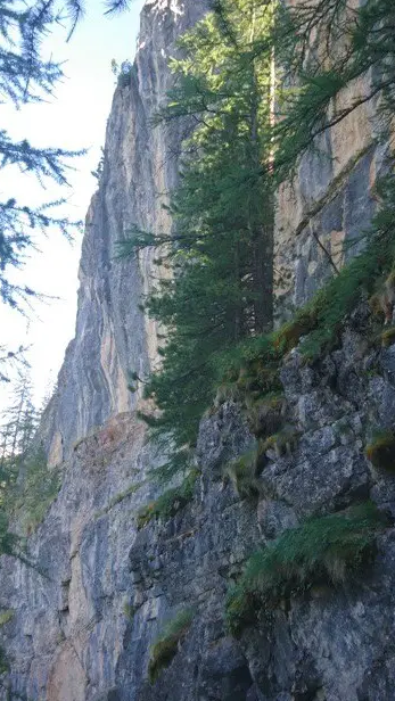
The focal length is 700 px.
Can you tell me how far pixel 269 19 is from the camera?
14982 millimetres

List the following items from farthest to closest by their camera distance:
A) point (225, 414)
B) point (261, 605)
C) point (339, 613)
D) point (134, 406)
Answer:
point (134, 406) → point (225, 414) → point (261, 605) → point (339, 613)

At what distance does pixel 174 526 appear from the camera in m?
12.3

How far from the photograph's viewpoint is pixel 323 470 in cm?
787

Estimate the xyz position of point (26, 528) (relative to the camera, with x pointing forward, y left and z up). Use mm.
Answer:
(31210, 7460, -7751)

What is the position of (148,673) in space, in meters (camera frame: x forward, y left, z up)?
(10.45, 0.71, -4.64)

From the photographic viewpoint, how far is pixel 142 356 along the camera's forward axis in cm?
3027

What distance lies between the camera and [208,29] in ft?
57.5

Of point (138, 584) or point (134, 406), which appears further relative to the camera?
point (134, 406)

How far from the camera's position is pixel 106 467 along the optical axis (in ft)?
89.8

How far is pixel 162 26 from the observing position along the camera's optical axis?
30.1 meters

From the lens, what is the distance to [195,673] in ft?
30.0

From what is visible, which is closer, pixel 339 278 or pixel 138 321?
pixel 339 278

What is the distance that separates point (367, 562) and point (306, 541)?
0.73 meters

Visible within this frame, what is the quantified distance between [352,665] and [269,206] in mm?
10882

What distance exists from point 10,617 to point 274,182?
24133mm

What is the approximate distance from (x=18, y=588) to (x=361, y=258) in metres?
24.2

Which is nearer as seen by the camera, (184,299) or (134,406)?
(184,299)

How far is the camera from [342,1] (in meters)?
9.19

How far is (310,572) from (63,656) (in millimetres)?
19414

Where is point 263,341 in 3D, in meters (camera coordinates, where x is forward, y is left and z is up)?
(10.74, -1.01, 0.14)

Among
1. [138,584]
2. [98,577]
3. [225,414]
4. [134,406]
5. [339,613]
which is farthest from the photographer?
[134,406]

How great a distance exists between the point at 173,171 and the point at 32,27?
23342mm
